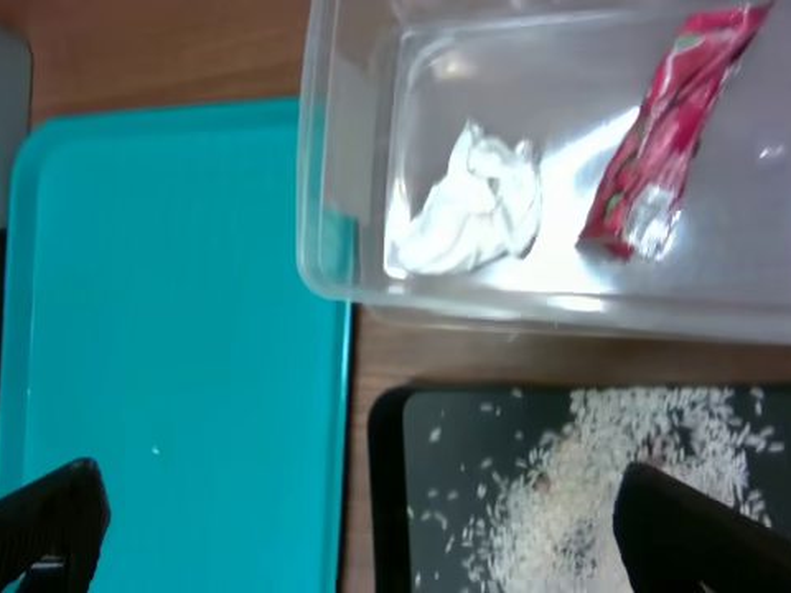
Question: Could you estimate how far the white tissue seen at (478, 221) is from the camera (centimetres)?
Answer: Approximately 28.4 cm.

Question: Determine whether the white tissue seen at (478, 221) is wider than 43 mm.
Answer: yes

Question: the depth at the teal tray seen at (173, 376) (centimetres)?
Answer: The camera is 39.6 cm from the teal tray seen at (173, 376).

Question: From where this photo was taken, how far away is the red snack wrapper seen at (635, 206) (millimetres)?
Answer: The depth is 284 mm.

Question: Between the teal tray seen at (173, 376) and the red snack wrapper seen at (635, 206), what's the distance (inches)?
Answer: About 12.8 in apart.

